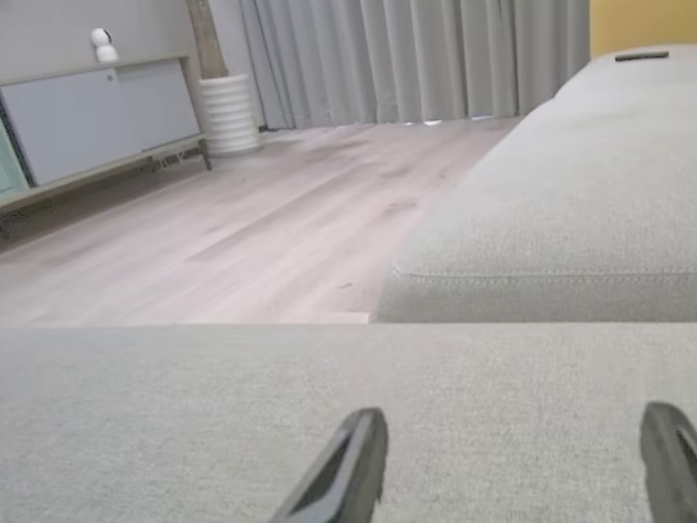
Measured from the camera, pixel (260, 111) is 4.4 m away.
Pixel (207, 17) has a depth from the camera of 3.7 m.
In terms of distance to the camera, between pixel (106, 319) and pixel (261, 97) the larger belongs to pixel (261, 97).
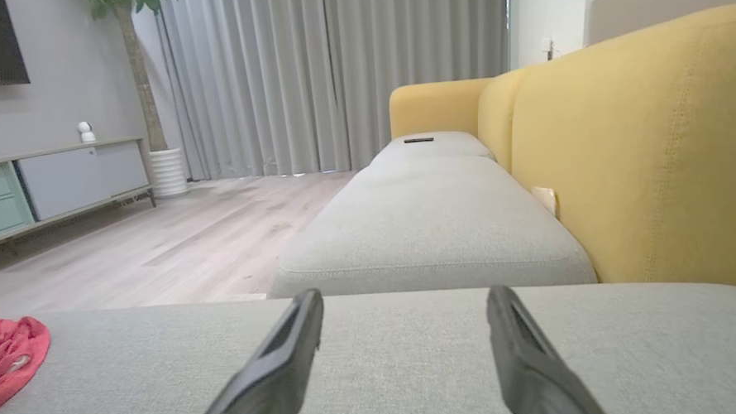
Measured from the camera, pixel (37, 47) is 2.7 m away.
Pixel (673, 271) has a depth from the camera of 0.5 m.
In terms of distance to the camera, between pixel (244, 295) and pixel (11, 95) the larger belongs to pixel (11, 95).
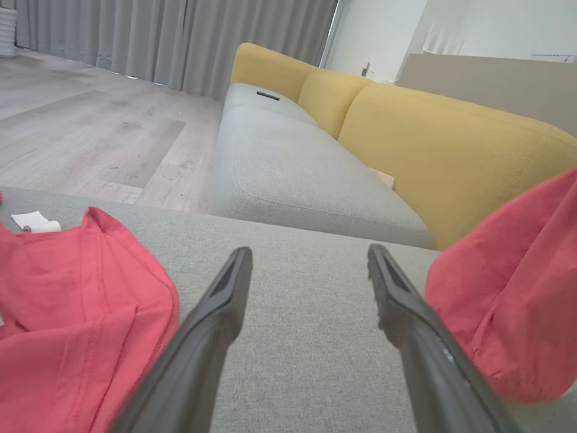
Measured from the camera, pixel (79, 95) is 2.1 m away.
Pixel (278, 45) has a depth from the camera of 3.4 m.
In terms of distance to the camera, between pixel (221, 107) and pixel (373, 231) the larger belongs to pixel (221, 107).
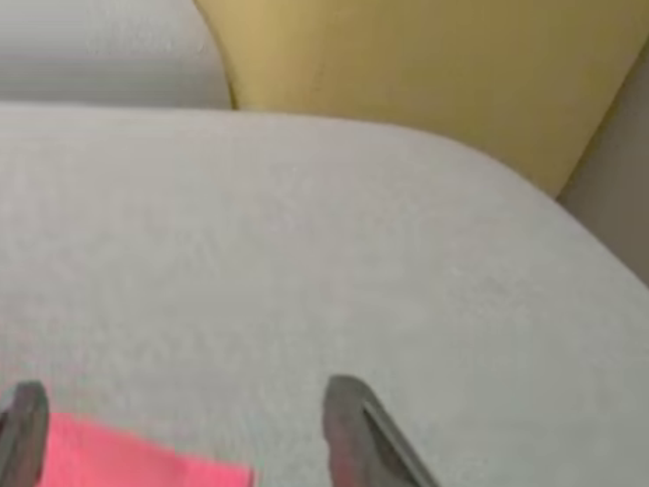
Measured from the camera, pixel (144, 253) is 0.3 m away.
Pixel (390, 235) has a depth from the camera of 0.4 m.
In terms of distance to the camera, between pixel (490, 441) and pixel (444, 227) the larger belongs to pixel (444, 227).
